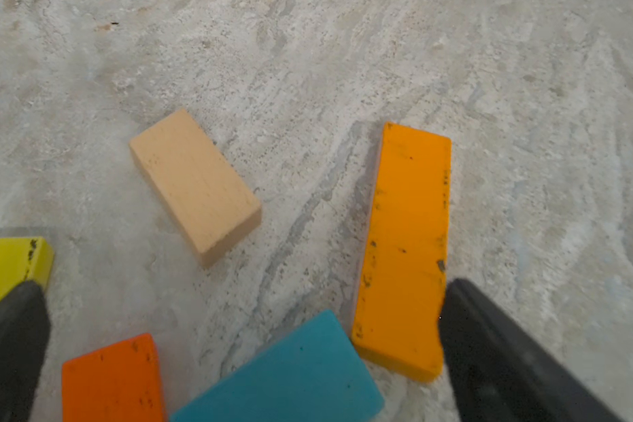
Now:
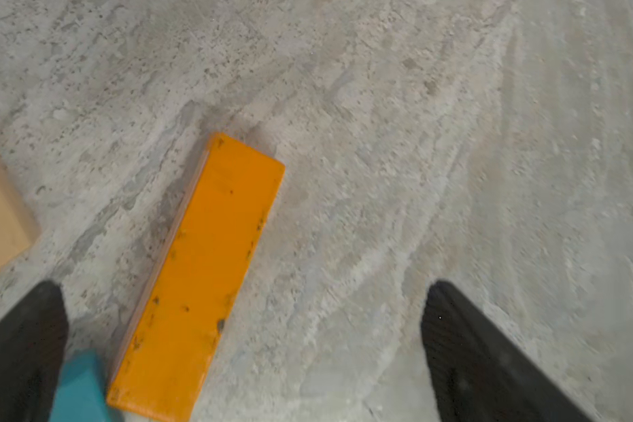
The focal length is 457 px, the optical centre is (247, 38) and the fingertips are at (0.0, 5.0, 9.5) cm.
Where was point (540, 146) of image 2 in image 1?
out of view
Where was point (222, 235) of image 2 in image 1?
[415, 190]
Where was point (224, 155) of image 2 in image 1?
[395, 134]
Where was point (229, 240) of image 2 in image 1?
[423, 194]
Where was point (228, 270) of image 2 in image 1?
[430, 216]
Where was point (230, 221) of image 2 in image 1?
[418, 180]
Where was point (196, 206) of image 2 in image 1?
[384, 173]
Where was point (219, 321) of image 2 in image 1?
[438, 261]
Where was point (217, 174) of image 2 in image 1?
[393, 147]
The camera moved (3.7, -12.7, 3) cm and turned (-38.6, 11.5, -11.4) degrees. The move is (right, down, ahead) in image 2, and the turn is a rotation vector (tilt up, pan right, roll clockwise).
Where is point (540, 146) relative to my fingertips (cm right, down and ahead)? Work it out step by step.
Match in image 1: out of view, so can't triangulate
Estimated depth ≈ 20.5 cm
Right of the camera ≈ 13.1 cm
Down from the camera ≈ 4.5 cm
From the fingertips = (right, down, depth) - fingertips = (13.1, 4.5, 20.5) - (0.0, 5.0, 9.5) = (13.1, -0.5, 11.0) cm
If I closed now, would that point be between the fingertips? no
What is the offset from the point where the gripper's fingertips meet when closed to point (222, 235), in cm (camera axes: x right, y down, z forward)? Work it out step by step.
Match in image 1: (415, 190)
Lens distortion: small
Without the rotation = (415, 190) rotated by (38.6, -11.5, 11.4) degrees = (313, -108)
Shift in y = -108 - 235 = -343 px
Pixels from centre = -108 - 38 = -146 px
Depth = (focal length × move down - pixels from centre × move ahead) / shift = (457 × (-12.7) - (-146) × 3) / (-343) = (-5803.9 - (-438)) / (-343) = -5365.9 / (-343) = 15.6 cm
Right of the camera ≈ -0.9 cm
Down from the camera ≈ 6.3 cm
From the fingertips = (right, down, depth) - fingertips = (-0.9, 6.3, 15.6) - (0.0, 5.0, 9.5) = (-0.9, 1.3, 6.1) cm
If I closed now, would that point be between the fingertips? no
